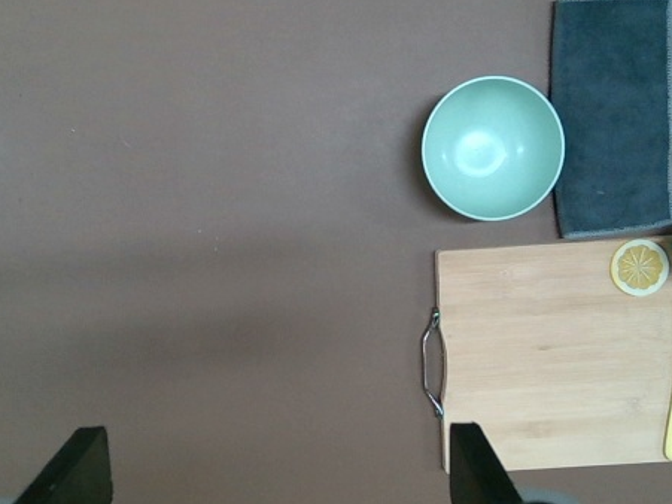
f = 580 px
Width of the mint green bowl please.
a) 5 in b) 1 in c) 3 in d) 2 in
a
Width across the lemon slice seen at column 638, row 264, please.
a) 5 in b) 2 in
b
